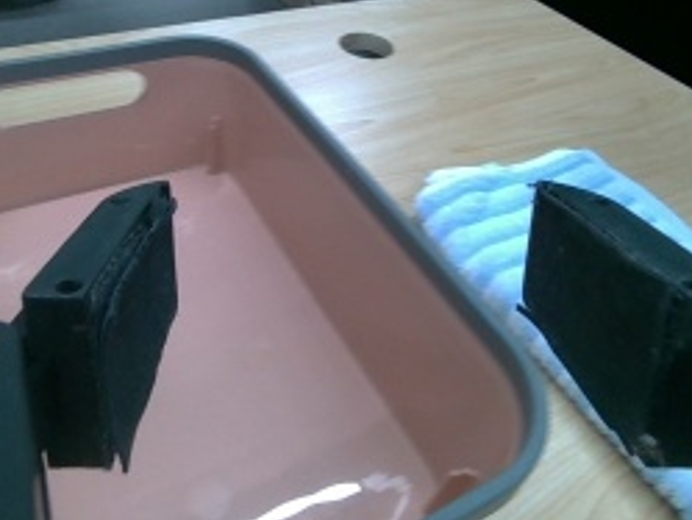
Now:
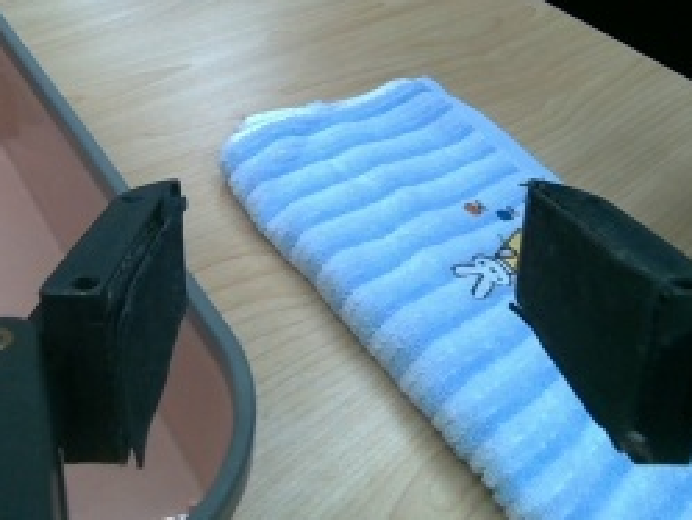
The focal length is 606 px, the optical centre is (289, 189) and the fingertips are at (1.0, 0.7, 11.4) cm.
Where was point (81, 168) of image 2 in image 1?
[357, 202]
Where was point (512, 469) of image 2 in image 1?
out of view
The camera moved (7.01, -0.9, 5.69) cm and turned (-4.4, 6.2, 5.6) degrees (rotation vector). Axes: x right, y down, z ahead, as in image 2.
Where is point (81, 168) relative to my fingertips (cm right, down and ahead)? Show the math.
Match in image 1: (357, 202)
Lens distortion: small
Corrected for the turn = (357, 202) rotated by (4.4, -6.2, -5.6) degrees = (290, 152)
Parallax in x = 290 - 81 = 209 px
Pixels from centre = 290 - 289 = 1 px
Depth = (focal length × move right - pixels from centre × move ahead) / parallax = (606 × 7.01 - 1 × 5.69) / 209 = (4248.06 - 5.69) / 209 = 4242.37 / 209 = 20.3 cm
Right of the camera = (x - centre x) × depth / focal length = (81 - 289) × 20.3 / 606 = -7.0 cm
Down from the camera = (y - centre y) × depth / focal length = (168 - 189) × 20.3 / 606 = -0.7 cm
From the fingertips = (right, down, depth) - fingertips = (-7.0, -0.7, 20.3) - (1.0, 0.7, 11.4) = (-8.0, -1.4, 8.9) cm
Between the fingers? no
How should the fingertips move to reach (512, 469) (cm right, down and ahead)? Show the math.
Match in image 1: out of view, so can't triangulate
Depth by eye ≈ 20.7 cm
Right of the camera ≈ 7.7 cm
Down from the camera ≈ 9.7 cm
From the fingertips = (right, down, depth) - fingertips = (7.7, 9.7, 20.7) - (1.0, 0.7, 11.4) = (6.7, 9.0, 9.3) cm
Between the fingers? no
